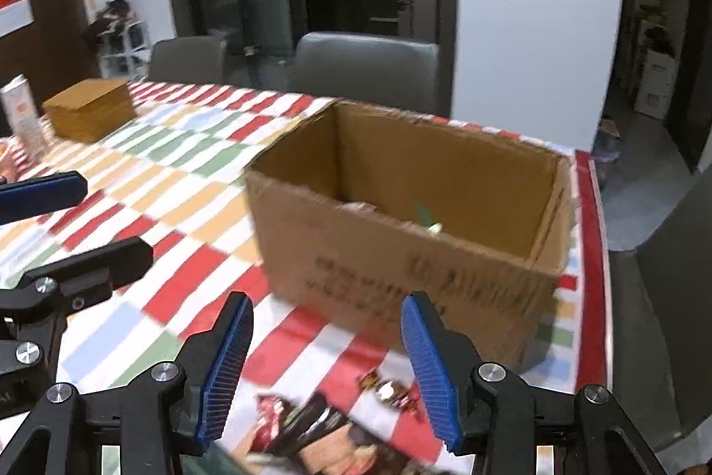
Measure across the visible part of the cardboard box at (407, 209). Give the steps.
Actual span ≈ 20.0 cm
Edge pixels: (375, 341), (429, 120)
Span in the image = sqrt((429 - 375)^2 + (341 - 120)^2) = 228 px
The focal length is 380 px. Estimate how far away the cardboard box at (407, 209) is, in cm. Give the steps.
Depth = focal length * actual span / span in the image = 380 * 20.0 / 228 = 33.3 cm
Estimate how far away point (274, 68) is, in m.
1.921
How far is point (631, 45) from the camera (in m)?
2.504
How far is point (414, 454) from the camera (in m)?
0.229
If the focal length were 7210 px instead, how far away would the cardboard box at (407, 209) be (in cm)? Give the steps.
Depth = focal length * actual span / span in the image = 7210 * 20.0 / 228 = 632.5 cm
